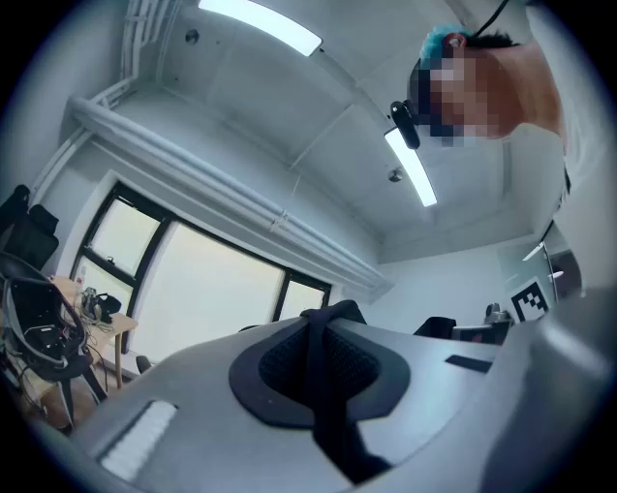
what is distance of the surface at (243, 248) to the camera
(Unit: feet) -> 5.9
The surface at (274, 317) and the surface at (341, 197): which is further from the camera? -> surface at (341, 197)
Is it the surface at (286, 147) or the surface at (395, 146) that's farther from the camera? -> surface at (286, 147)
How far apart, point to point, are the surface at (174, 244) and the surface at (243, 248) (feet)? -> 2.7
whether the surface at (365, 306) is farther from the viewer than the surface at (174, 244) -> yes
